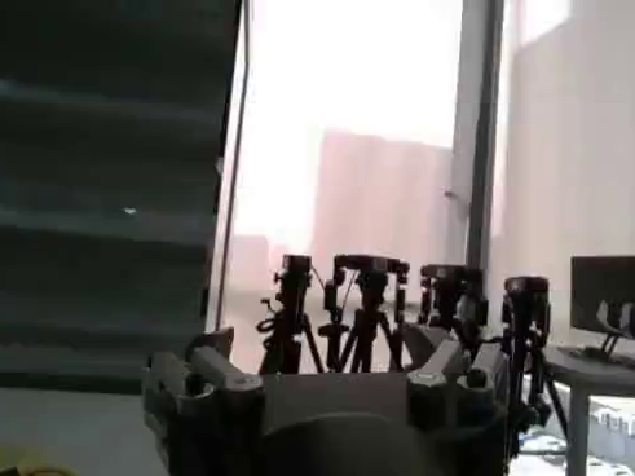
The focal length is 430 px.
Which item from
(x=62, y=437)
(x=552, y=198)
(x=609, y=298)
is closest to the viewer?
(x=62, y=437)

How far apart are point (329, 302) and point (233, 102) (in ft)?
2.095

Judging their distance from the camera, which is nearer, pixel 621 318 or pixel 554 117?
pixel 621 318

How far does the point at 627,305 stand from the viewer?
163.9 cm

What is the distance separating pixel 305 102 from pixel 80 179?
911mm

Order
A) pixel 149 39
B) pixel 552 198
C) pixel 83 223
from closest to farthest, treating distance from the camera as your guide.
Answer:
pixel 83 223, pixel 149 39, pixel 552 198

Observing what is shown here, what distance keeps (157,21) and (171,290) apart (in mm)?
918

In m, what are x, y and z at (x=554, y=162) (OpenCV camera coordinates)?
(1.095, -0.349, 1.993)

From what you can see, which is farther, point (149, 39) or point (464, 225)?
point (464, 225)

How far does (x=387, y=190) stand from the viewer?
72.72 inches

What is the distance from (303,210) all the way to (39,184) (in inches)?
37.44

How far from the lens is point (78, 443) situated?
49.8 centimetres

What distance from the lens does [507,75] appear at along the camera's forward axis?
197.7 cm

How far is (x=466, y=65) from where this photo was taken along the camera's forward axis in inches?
77.08

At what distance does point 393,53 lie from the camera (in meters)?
1.893

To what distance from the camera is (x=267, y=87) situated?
5.765 feet

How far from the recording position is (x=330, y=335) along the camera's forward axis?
129.9cm

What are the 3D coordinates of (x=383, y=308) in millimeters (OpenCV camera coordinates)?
(221, 237, 1442)

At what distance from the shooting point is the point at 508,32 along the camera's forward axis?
6.523 ft

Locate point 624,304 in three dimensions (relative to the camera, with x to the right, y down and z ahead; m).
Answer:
(1.194, 0.260, 1.666)

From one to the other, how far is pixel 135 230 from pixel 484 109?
1.581 meters

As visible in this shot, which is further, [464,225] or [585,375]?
[464,225]

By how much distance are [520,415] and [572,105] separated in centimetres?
146.5
